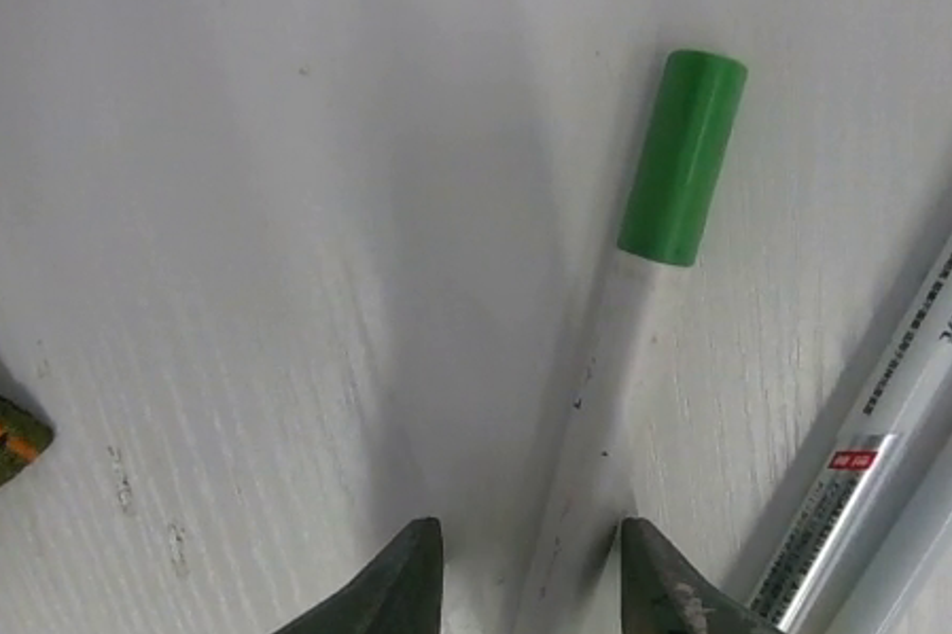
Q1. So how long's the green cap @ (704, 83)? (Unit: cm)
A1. End to end, the green cap @ (704, 83) spans about 3.0 cm.

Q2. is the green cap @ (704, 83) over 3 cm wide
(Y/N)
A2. N

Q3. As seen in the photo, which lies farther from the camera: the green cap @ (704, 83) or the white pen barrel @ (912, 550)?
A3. Measured from the camera, the farther of the green cap @ (704, 83) and the white pen barrel @ (912, 550) is the white pen barrel.

